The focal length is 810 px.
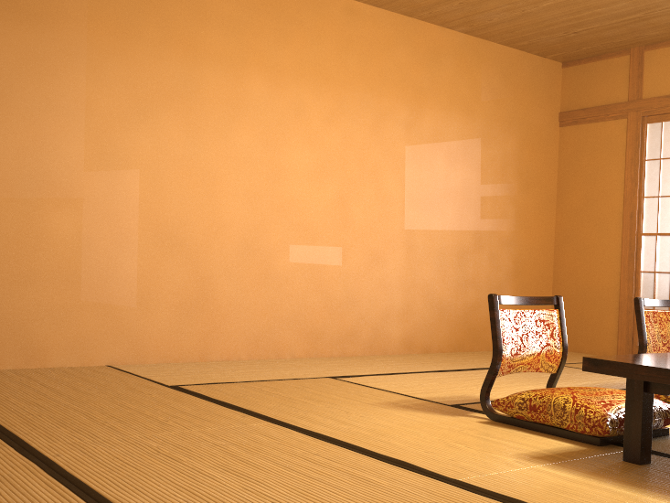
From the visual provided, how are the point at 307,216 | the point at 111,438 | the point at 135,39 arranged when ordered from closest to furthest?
the point at 111,438 < the point at 135,39 < the point at 307,216

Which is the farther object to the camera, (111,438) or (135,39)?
(135,39)

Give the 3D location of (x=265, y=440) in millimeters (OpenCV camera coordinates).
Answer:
(-249, 677, 2910)

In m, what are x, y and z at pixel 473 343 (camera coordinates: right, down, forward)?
(1.10, 0.73, 6.45)

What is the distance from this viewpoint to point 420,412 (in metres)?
3.59

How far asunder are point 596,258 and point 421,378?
2638 mm

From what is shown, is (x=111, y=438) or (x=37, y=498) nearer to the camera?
(x=37, y=498)

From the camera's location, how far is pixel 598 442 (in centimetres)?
303

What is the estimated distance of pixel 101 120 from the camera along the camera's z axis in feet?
15.3

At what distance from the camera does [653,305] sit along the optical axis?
4.27 meters

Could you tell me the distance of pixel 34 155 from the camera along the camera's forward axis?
14.6ft

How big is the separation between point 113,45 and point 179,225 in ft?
3.62

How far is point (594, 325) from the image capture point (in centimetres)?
665

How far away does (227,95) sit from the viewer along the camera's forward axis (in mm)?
5122

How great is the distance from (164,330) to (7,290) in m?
0.93

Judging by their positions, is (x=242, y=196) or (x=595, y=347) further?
(x=595, y=347)

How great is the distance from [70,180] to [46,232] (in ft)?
1.05

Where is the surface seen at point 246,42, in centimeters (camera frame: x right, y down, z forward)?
(-56, -133, 520)

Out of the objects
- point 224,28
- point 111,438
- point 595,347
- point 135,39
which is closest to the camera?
point 111,438

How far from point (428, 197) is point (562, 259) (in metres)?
1.57

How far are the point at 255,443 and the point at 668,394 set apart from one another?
142cm

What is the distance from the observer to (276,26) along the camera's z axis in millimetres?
5326

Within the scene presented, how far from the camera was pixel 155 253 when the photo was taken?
485cm
